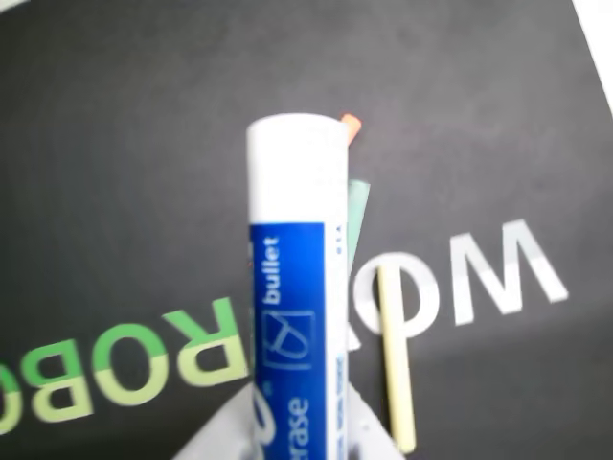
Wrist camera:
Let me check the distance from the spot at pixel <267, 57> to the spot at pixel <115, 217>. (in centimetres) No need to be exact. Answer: about 11 cm
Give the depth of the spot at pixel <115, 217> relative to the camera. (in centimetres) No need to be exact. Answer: about 17 cm
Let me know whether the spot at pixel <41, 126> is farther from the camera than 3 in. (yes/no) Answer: yes
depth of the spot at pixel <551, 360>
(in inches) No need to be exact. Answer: about 6 in
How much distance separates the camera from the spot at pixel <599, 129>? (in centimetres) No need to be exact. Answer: about 15 cm
